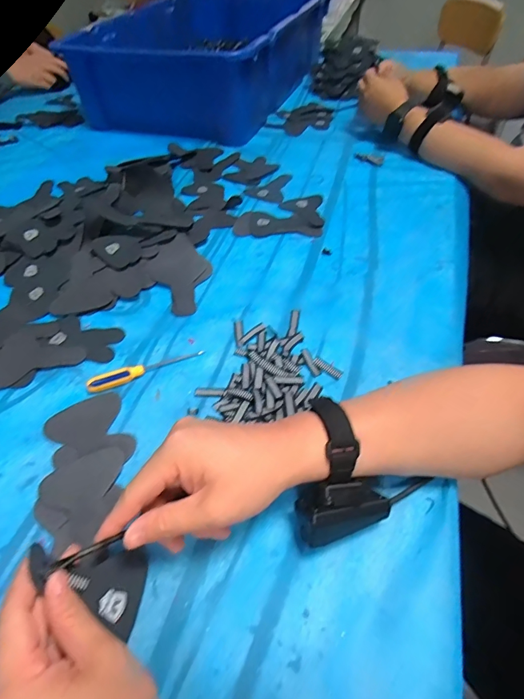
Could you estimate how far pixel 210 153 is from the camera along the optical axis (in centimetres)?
79.8

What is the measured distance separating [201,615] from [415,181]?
0.657 m

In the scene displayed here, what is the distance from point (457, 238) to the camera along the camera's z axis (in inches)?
22.89

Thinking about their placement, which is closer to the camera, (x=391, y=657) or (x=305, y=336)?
(x=391, y=657)

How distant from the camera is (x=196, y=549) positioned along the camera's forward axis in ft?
1.117

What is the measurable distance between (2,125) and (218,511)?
3.617 ft

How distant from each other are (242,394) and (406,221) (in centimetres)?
37.9

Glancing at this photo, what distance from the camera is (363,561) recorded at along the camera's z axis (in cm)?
32.9

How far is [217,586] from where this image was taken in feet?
1.058

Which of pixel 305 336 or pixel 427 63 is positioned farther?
pixel 427 63

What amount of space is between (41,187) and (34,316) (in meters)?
0.372

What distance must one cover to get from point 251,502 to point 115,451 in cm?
17.0

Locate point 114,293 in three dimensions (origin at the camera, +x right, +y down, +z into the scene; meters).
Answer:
(-0.192, -0.074, 0.534)

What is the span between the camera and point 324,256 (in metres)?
0.568

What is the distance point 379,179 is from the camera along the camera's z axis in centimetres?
69.0

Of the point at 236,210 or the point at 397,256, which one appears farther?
the point at 236,210

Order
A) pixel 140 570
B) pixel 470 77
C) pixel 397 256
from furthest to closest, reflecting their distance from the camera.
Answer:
1. pixel 470 77
2. pixel 397 256
3. pixel 140 570

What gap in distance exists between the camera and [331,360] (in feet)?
1.493

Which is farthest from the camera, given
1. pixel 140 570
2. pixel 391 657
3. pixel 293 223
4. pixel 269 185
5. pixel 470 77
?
pixel 470 77

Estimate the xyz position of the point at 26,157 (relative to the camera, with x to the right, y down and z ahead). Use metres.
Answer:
(-0.488, -0.398, 0.841)

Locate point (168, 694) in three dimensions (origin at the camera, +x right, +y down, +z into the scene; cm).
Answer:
(-6.1, 22.4, 27.8)

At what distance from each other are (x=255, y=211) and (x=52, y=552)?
532mm

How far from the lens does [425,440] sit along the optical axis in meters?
0.342
